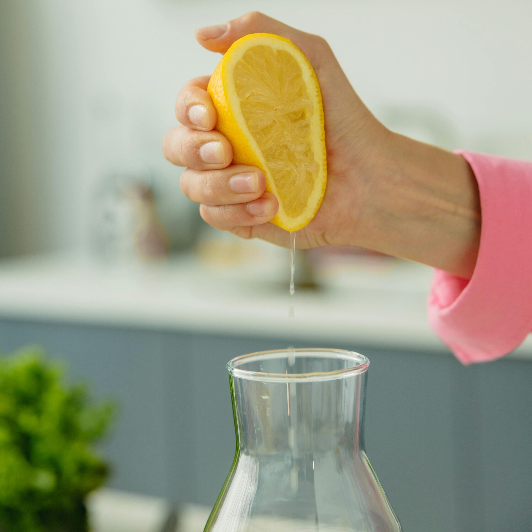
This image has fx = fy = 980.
how long the halved lemon at <274, 121> is (centimetres)?
7 cm

How far away from the viewer does the halved lemon at <274, 121> sit (centimetres)?
35 cm

